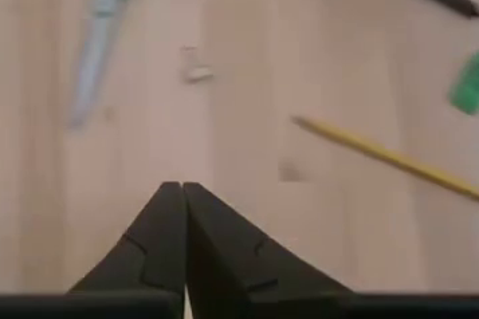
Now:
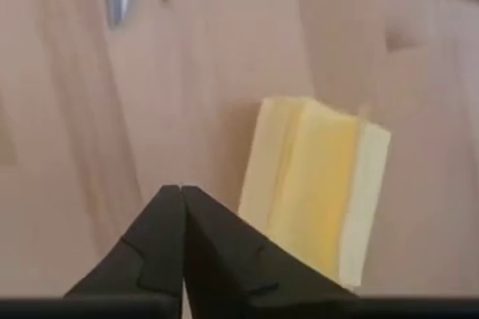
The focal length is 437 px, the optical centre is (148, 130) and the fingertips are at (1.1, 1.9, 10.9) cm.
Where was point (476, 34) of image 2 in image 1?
[364, 180]
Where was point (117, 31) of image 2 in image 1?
[72, 132]
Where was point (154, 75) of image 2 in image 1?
[93, 166]
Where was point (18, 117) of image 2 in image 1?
out of view
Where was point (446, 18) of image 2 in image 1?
[335, 163]
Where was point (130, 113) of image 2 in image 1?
[70, 188]
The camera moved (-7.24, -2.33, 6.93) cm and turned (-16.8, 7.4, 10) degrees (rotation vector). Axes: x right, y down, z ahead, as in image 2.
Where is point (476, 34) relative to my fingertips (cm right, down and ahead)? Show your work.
Same point in image 1: (364, 180)
Lens distortion: small
With the camera's turn undone = (364, 180) rotated by (16.8, -7.4, -10) degrees = (295, 19)
Shift in x = 295 - 476 = -181 px
Pixels from centre = 295 - 148 = 147 px
Depth = (focal length · move right - pixels from centre · move ahead) / shift = (437 · (-7.24) - 147 · 6.93) / (-181) = (-3163.88 - 1018.71) / (-181) = -4182.59 / (-181) = 23.1 cm
Right of the camera ≈ 17.6 cm
Down from the camera ≈ -5.2 cm
From the fingertips = (right, down, depth) - fingertips = (17.6, -5.2, 23.1) - (1.1, 1.9, 10.9) = (16.5, -7.1, 12.2) cm
Would the fingertips close on that exact spot? no
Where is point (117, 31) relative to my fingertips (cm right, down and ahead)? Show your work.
Same point in image 1: (72, 132)
Lens distortion: small
With the camera's turn undone = (72, 132) rotated by (16.8, -7.4, -10) degrees = (-2, 18)
Shift in x = -2 - 117 = -119 px
Pixels from centre = -2 - 148 = -150 px
Depth = (focal length · move right - pixels from centre · move ahead) / shift = (437 · (-7.24) - (-150) · 6.93) / (-119) = (-3163.88 - (-1039.5)) / (-119) = -2124.38 / (-119) = 17.9 cm
Right of the camera = (x - centre x) · depth / focal length = (117 - 148) · 17.9 / 437 = -1.3 cm
Down from the camera = (y - centre y) · depth / focal length = (31 - 130) · 17.9 / 437 = -4.1 cm
From the fingertips = (right, down, depth) - fingertips = (-1.3, -4.1, 17.9) - (1.1, 1.9, 10.9) = (-2.4, -6.0, 7.0) cm
Would the fingertips close on that exact spot? no
